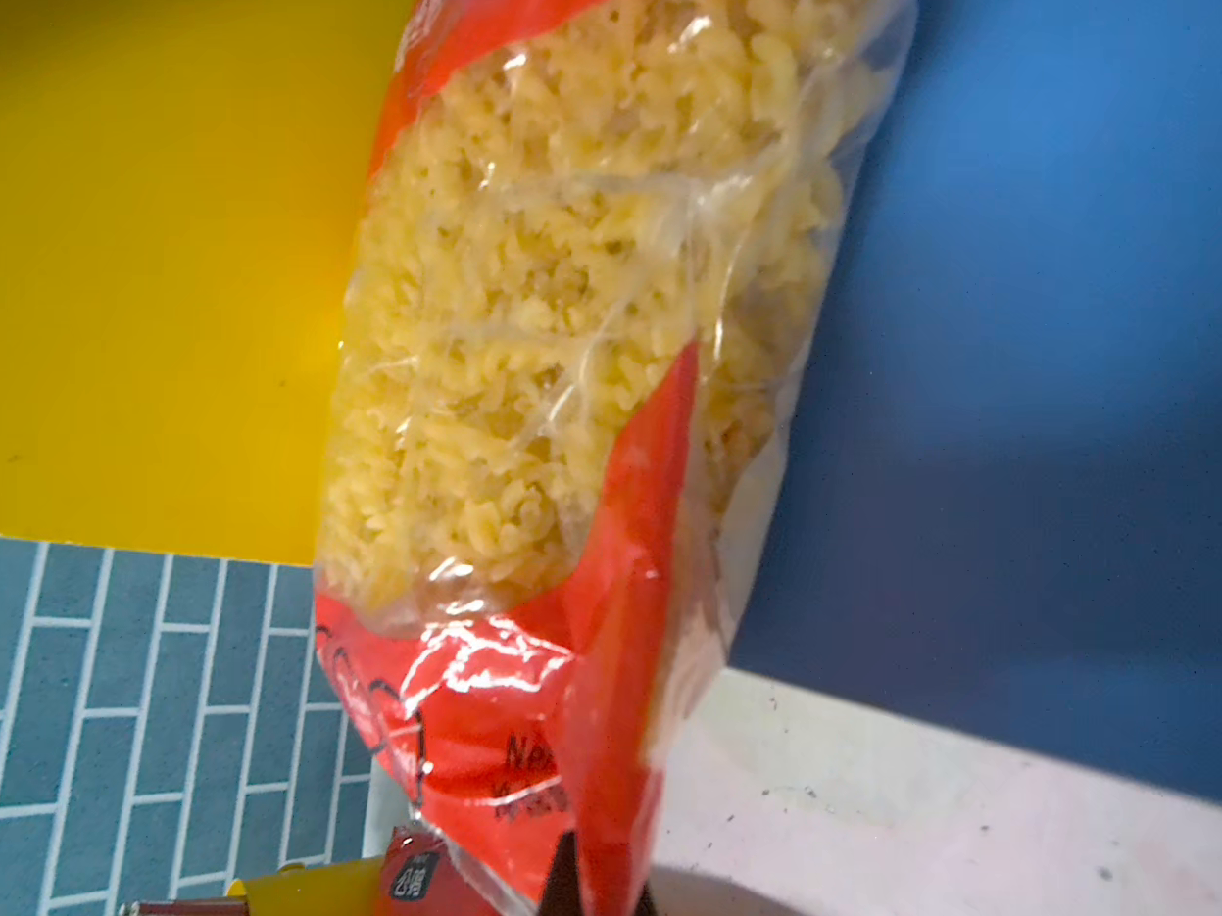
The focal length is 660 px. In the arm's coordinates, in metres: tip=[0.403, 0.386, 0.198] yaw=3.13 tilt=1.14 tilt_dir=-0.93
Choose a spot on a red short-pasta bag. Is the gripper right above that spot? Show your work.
Red short-pasta bag: pixel (659, 34)
Spot straight below the gripper: (1052, 789)
Error right in the picture ≈ 0.031 m (measured in the arm's xy plane; from this camera angle, the point appears left of the landing spot)
Error up in the picture ≈ 0.115 m
Picture right, in the arm's axes = (cos(yaw), sin(yaw)) = (cos(3.13), sin(3.13)) = (-1.000, 0.012)
Picture up, in the arm's axes = (-sin(yaw), cos(yaw)) = (-0.012, -1.000)
Move = error right * picture right + error up * picture up = 0.031 * (-1.000, 0.012) + 0.115 * (-0.012, -1.000) = (-0.032, -0.115) m
New position = tip + move = (0.403, 0.386) + (-0.032, -0.115) = (0.371, 0.271) m
Length of the move = sqrt((-0.032)^2 + (-0.115)^2) = 0.119 m
Lined up (within 0.02 m)? 0.119 >= 0.02, so no
